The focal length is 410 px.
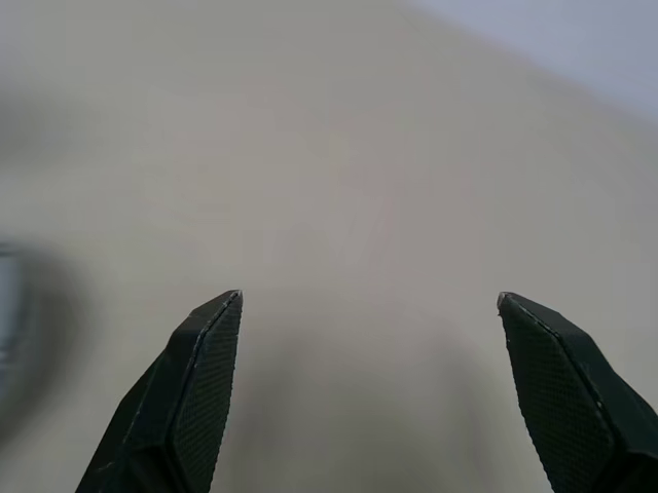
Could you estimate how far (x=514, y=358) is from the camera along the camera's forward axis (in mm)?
93

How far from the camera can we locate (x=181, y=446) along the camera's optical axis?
0.06 metres

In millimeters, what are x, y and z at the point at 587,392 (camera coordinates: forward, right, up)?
(68, 45, -25)

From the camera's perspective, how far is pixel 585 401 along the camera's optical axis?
67 millimetres

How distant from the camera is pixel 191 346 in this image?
75mm

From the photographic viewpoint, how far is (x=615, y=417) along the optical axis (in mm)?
63

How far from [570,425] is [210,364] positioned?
66 mm

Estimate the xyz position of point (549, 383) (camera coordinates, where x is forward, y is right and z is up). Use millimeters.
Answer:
(77, 43, -26)

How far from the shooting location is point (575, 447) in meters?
0.07

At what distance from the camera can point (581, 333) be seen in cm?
7.9

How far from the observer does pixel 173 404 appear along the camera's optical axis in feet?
0.21

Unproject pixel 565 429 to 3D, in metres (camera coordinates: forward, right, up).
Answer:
(0.071, 0.043, -0.033)

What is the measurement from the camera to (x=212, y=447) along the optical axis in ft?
0.25
